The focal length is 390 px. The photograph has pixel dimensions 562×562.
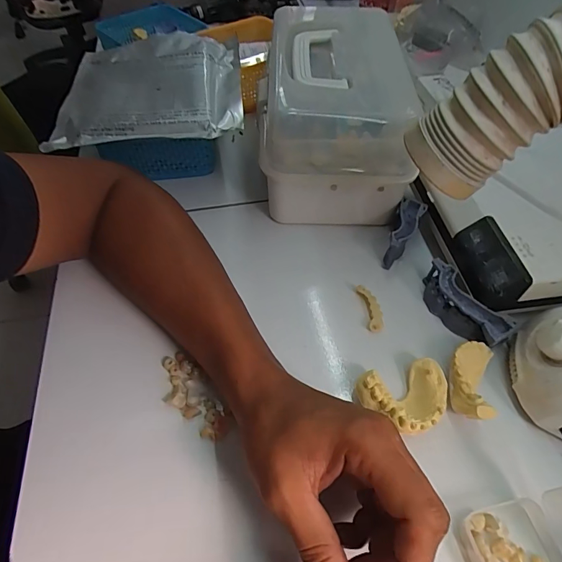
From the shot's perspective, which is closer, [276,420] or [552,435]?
[276,420]

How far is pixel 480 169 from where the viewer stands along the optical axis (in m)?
0.24

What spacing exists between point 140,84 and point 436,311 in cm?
37.9

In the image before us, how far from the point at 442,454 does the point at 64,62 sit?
1698 millimetres

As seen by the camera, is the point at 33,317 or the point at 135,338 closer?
the point at 135,338

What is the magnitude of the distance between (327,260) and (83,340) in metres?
0.24

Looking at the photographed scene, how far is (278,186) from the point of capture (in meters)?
0.38

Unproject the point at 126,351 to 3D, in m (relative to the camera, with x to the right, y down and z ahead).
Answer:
(-0.132, 0.060, 0.332)

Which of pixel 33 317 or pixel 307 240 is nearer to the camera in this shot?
pixel 307 240

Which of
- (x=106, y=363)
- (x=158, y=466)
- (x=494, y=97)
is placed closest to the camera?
(x=494, y=97)

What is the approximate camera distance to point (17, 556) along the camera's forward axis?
0.25 m

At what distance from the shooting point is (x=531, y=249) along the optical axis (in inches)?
12.63

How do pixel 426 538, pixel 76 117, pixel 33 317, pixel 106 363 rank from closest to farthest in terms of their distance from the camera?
pixel 426 538 → pixel 106 363 → pixel 76 117 → pixel 33 317

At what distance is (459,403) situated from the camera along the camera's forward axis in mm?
296

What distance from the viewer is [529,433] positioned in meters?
0.30

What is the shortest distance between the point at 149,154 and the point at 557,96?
0.36 m

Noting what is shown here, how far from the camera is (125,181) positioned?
33.5cm

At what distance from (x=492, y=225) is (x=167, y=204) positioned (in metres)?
0.29

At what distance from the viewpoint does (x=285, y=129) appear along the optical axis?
354mm

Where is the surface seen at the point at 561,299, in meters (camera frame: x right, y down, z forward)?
(0.242, 0.015, 0.330)

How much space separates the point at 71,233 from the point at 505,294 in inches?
13.94

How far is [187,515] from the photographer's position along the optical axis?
0.872 ft

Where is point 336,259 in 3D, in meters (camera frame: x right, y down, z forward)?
(0.058, -0.022, 0.406)
